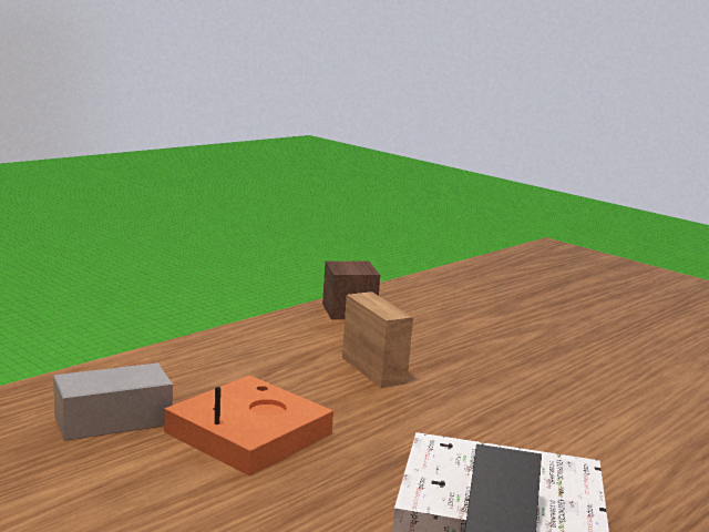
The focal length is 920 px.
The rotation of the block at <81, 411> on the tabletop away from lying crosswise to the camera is 26 deg.
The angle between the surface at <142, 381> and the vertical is 88 deg.
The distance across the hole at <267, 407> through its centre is 30 millimeters.
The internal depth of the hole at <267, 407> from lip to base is 4 millimeters.
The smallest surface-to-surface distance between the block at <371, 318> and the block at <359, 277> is 96 millimeters.
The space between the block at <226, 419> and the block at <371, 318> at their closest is 99 millimeters.
